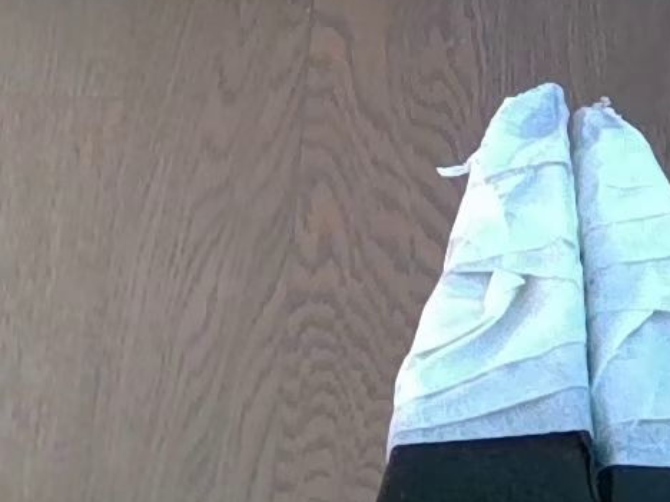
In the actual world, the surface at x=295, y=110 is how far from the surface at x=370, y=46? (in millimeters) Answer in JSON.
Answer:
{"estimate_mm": 72}
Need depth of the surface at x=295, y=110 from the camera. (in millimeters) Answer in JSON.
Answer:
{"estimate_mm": 681}
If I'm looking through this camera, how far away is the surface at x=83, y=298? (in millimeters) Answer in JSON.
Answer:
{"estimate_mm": 690}
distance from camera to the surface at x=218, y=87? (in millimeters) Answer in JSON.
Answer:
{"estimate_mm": 687}
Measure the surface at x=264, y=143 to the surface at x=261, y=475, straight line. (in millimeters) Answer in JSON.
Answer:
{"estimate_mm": 231}
